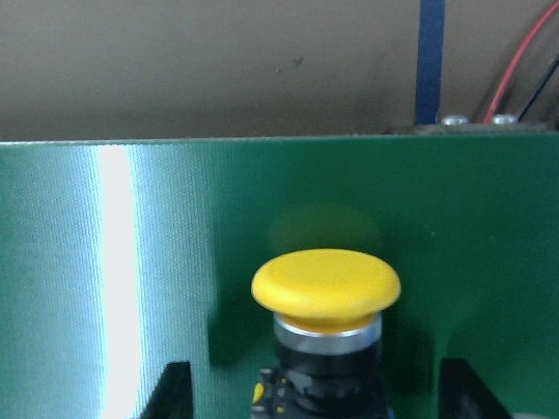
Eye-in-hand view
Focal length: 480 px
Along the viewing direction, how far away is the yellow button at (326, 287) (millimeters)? The yellow button at (326, 287) sits about 129 mm away.
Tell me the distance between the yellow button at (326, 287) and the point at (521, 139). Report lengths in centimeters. Estimated: 7.1 cm.
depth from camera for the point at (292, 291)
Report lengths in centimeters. It's 13.0 cm away.
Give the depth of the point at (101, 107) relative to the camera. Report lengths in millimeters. 220 mm from the camera.
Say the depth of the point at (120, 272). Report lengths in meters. 0.158 m, roughly.
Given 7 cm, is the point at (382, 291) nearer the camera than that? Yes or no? no
